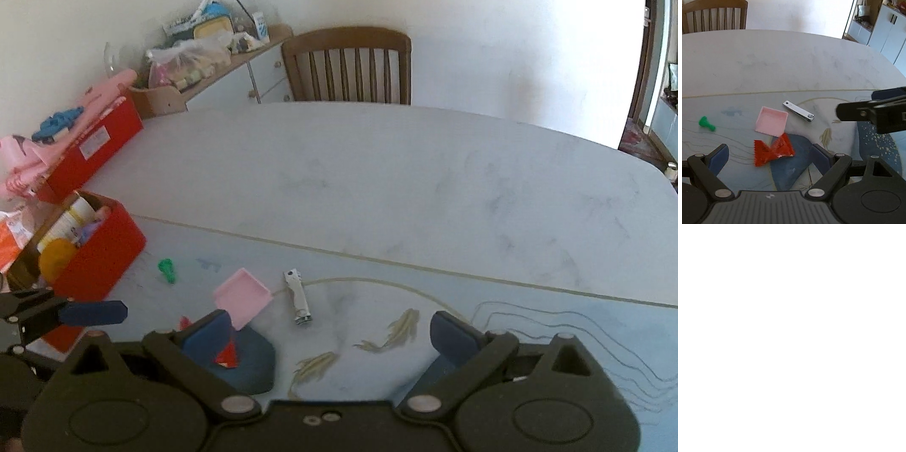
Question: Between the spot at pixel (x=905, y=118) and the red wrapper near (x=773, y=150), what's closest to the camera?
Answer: the spot at pixel (x=905, y=118)

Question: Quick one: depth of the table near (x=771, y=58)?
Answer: around 35.8cm

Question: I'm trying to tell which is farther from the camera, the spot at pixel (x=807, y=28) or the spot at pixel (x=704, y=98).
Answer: the spot at pixel (x=807, y=28)

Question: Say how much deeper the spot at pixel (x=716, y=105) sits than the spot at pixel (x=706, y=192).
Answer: around 18.2cm

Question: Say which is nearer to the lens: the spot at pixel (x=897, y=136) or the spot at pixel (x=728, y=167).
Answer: the spot at pixel (x=728, y=167)

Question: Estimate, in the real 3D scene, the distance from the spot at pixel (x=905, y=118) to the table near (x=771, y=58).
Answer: around 31.5cm

